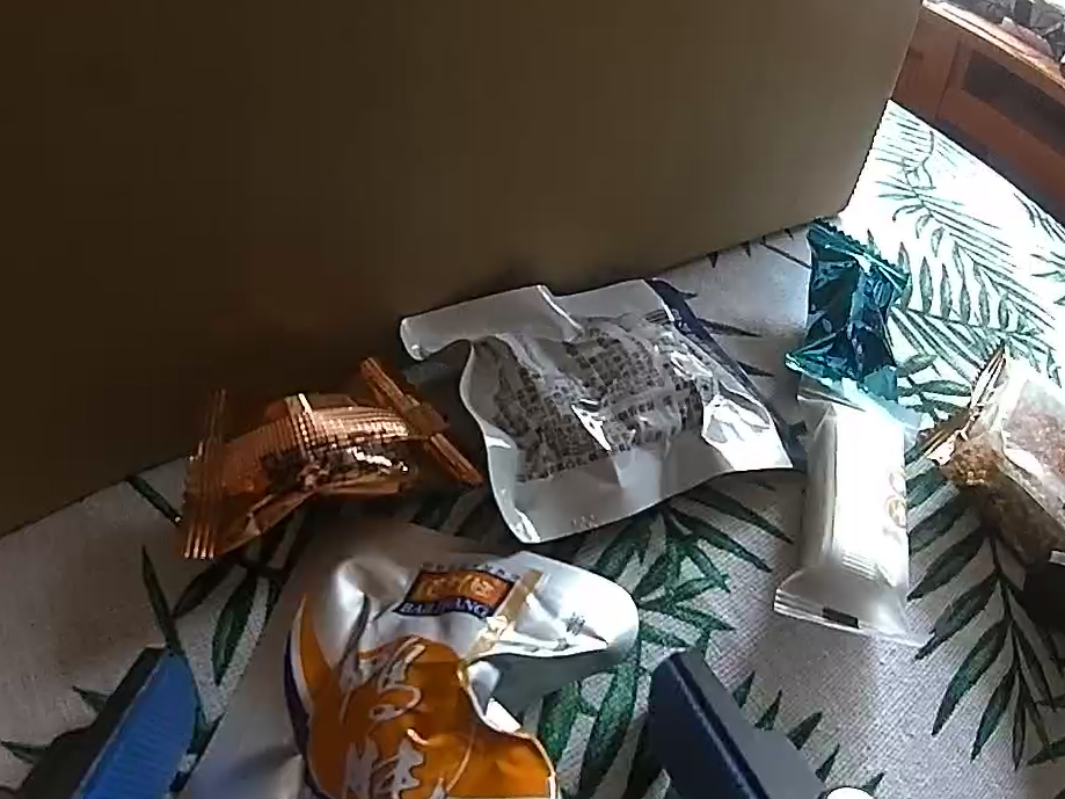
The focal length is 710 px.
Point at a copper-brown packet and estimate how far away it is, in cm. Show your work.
Pixel: (384, 442)
Edge pixels: (186, 483), (439, 413)
Apparent span = √((439 - 186)² + (483 - 413)²) = 263 px
Real span ≈ 5.1 cm
Depth = focal length × real span / apparent span = 710 × 5.1 / 263 = 13.8 cm
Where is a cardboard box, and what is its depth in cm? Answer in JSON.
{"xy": [119, 128], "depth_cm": 8.7}
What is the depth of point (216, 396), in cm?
13.6
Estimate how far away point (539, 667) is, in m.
0.109
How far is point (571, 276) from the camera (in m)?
0.170
